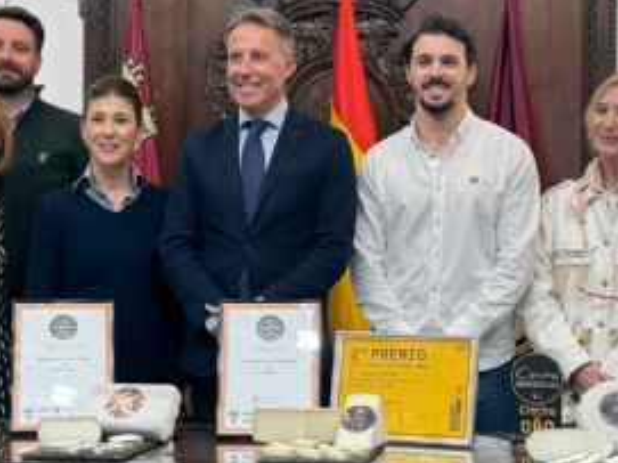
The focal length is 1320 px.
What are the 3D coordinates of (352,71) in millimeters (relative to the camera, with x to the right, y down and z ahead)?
(145, -536, 4416)

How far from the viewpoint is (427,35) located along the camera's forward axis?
2.98 meters

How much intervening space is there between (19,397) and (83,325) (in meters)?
0.17

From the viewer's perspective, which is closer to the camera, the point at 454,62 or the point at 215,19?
the point at 454,62

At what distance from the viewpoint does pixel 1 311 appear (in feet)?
9.82

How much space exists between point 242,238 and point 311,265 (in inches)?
7.3

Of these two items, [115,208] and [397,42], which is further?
[397,42]

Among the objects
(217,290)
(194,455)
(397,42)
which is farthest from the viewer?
(397,42)

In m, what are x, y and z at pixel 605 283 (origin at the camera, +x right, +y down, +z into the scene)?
(0.66, 0.12, 2.96)

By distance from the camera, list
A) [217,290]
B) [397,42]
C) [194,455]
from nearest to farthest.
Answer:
[194,455], [217,290], [397,42]

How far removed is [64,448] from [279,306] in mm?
446

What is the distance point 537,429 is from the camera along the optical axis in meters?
2.13

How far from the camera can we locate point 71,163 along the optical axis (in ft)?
11.0

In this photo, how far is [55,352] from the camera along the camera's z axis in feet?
7.48

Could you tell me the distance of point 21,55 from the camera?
3.45m

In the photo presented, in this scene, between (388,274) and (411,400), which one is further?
(388,274)

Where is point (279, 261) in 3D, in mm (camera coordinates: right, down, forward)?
(-65, 65, 2886)

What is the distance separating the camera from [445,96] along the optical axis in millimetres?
2985

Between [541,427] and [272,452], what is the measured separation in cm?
47

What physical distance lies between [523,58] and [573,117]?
10.3 inches

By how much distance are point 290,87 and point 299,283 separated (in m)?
1.96

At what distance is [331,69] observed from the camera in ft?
15.0

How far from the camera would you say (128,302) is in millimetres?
2929
